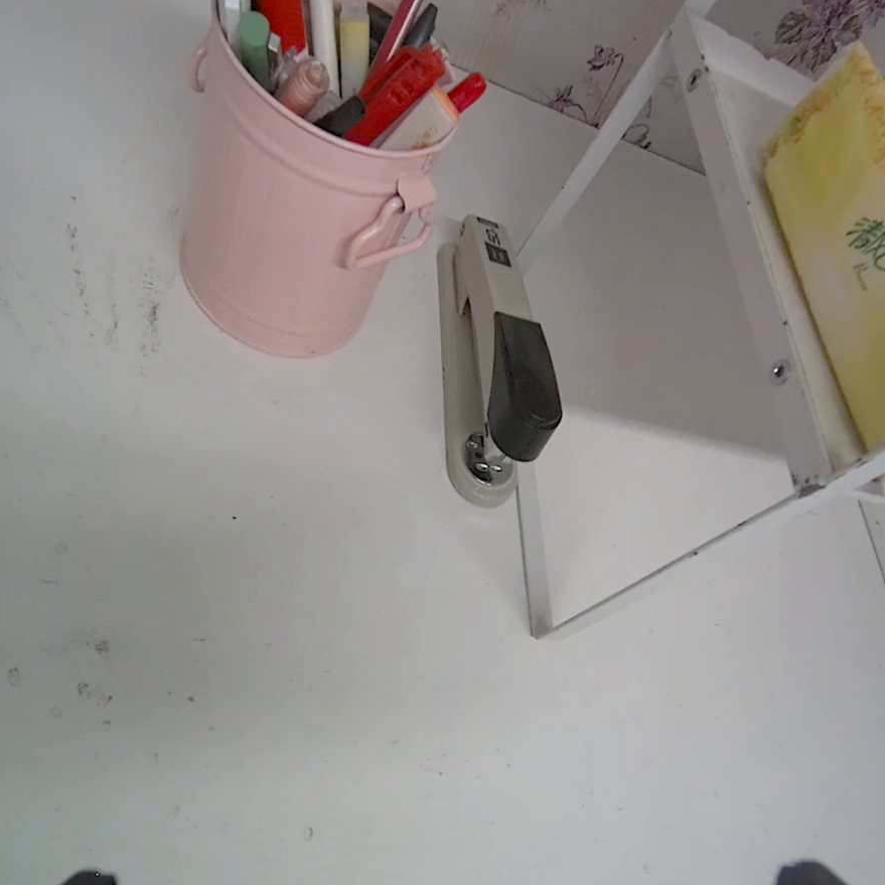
The longest side of the stapler is approximately 0.143 m.
The depth of the stapler is 0.305 m.
